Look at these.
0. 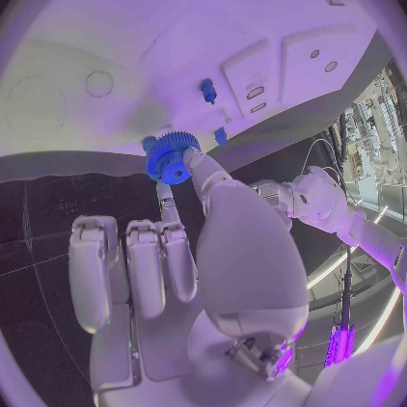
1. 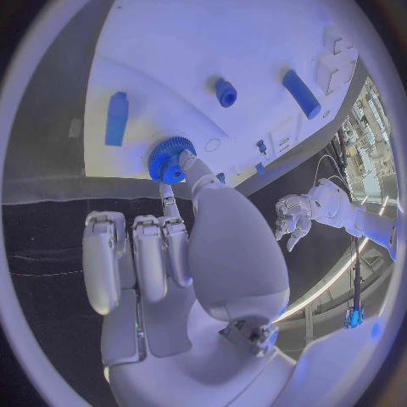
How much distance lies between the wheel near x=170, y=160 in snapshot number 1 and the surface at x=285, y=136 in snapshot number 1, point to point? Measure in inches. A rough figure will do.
9 inches
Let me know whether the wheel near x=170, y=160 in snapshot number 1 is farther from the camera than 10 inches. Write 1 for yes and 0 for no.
0
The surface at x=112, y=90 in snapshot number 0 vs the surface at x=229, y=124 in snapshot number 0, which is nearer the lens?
the surface at x=112, y=90 in snapshot number 0
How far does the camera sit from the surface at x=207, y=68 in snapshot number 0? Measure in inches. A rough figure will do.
4 inches
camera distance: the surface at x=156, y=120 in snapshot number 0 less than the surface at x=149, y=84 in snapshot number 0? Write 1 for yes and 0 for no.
0
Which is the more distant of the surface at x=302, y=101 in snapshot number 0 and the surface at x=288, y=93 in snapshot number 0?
the surface at x=302, y=101 in snapshot number 0
